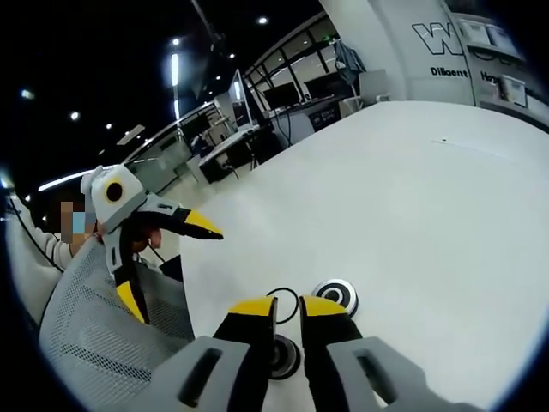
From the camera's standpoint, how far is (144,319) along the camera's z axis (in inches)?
4.38

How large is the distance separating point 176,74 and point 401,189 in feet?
12.37

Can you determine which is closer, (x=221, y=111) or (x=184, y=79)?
(x=184, y=79)

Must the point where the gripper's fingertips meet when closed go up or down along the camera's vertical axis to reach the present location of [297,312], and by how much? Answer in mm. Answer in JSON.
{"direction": "down", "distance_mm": 38}

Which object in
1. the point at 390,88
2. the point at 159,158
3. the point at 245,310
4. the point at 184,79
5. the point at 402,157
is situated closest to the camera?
the point at 245,310

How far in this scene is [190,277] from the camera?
27.4 cm

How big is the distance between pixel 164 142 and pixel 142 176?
3.726 ft

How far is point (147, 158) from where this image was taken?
12.563ft

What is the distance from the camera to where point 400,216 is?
0.645ft

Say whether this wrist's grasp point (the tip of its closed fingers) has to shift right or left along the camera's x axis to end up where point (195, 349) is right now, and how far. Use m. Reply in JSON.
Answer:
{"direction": "left", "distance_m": 0.035}

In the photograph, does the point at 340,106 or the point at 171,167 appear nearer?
the point at 340,106

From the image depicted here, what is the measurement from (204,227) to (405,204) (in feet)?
0.83

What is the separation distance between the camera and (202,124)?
3073 millimetres

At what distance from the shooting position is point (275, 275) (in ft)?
0.69

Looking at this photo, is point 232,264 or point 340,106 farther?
point 340,106

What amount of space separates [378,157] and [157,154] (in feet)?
17.33

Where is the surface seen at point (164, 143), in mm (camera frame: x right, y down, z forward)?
(-3172, -1820, 3901)

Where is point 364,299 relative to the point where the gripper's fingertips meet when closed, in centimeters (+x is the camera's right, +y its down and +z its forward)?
(7.2, 2.0, 1.7)

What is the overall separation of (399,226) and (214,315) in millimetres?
254

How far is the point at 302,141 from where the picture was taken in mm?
649

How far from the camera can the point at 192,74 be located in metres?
0.62

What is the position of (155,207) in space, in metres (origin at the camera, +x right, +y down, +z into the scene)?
(-0.159, -0.005, 0.189)

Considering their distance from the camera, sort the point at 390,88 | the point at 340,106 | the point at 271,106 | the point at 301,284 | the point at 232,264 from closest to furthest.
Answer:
1. the point at 301,284
2. the point at 232,264
3. the point at 390,88
4. the point at 340,106
5. the point at 271,106

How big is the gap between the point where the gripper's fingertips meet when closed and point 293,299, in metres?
0.06

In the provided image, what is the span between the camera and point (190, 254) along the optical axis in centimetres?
33.3

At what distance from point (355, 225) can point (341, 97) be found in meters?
2.31

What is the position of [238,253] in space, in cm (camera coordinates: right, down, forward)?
(-7.0, 6.6, 27.5)
